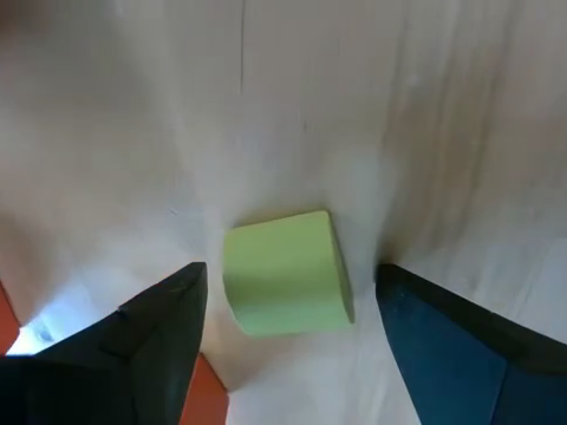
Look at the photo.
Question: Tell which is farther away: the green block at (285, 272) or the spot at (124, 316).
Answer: the green block at (285, 272)

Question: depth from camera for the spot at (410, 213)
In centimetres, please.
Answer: 9.7 centimetres

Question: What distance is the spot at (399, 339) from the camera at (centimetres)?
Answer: 9.5 centimetres

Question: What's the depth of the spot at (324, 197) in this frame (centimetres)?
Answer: 9.7 centimetres

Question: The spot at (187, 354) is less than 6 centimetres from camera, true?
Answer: no

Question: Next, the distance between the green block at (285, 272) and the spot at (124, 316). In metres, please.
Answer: 0.037 metres

